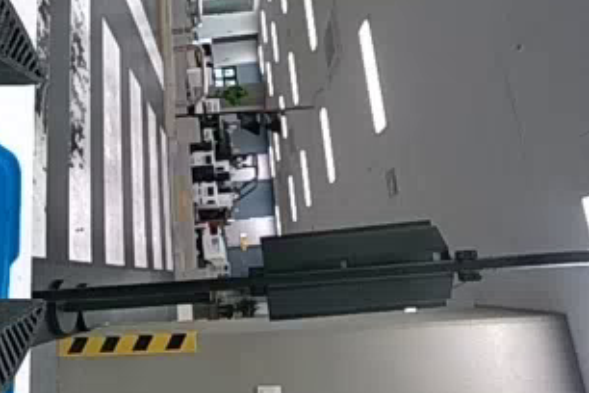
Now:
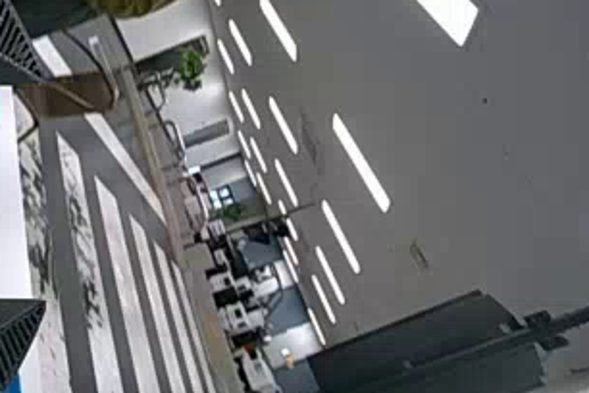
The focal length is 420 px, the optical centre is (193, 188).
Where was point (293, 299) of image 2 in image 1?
[265, 192]
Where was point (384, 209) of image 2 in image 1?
[377, 130]
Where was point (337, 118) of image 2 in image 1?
[367, 25]
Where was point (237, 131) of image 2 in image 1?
[261, 11]
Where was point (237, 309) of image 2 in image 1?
[211, 187]
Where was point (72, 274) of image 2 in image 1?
[63, 112]
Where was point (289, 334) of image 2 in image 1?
[252, 221]
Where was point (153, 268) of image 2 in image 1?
[141, 128]
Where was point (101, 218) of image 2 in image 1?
[101, 65]
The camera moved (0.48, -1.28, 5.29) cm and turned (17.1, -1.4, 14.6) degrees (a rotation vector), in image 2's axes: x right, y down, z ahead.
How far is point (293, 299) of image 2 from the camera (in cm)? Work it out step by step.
Match in image 1: (265, 192)
Lens distortion: small
Corrected for the turn = (265, 192) rotated by (-17.1, 1.4, -14.6) degrees = (294, 299)
Shift in x = 294 - 293 = 1 px, too small to triangulate
Estimated depth ≈ 859.7 cm
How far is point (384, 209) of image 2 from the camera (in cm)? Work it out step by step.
Match in image 1: (377, 130)
Lens distortion: small
Corrected for the turn = (377, 130) rotated by (-17.1, 1.4, -14.6) degrees = (382, 209)
Shift in x = 382 - 384 = -2 px, too small to triangulate
Estimated depth ≈ 451.8 cm
